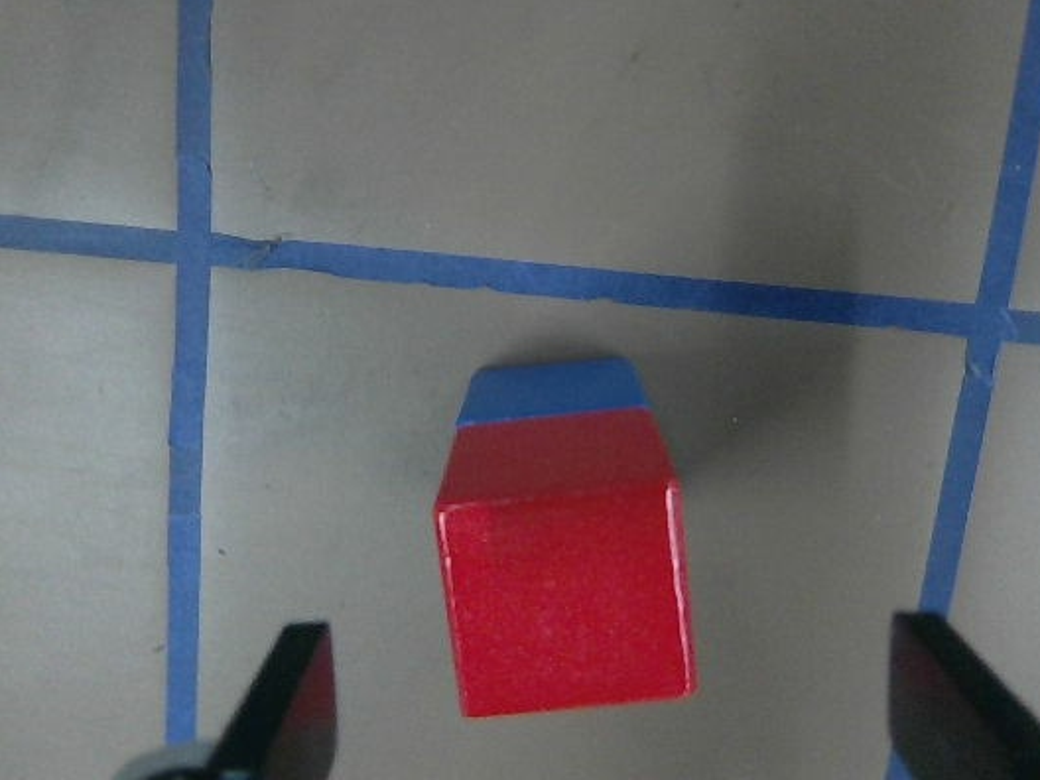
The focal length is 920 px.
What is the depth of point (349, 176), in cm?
26.5
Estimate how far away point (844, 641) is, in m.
0.292
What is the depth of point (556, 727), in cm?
29.8
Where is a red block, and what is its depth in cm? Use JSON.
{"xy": [558, 513], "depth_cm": 18.1}
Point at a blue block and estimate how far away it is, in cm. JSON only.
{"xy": [505, 394], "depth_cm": 24.8}
